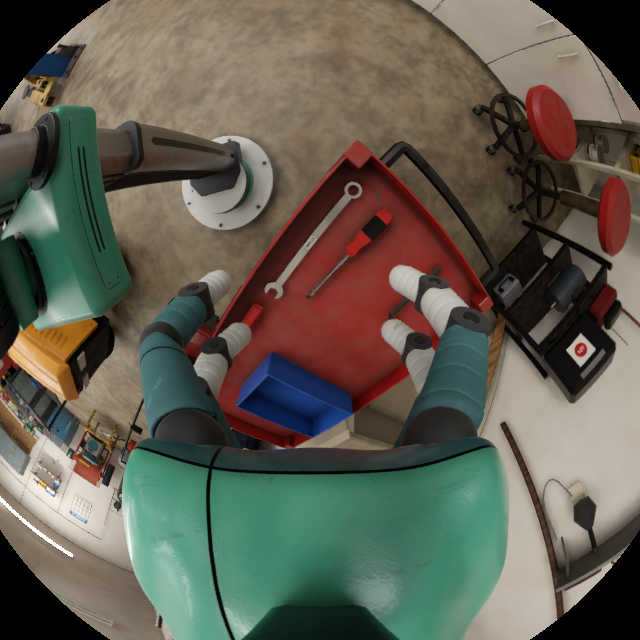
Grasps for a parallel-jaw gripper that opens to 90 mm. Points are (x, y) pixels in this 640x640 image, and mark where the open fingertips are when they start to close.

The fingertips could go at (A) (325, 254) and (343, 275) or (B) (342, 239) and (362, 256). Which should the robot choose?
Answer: B

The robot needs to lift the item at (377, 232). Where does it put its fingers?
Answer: [[348, 233], [372, 248]]

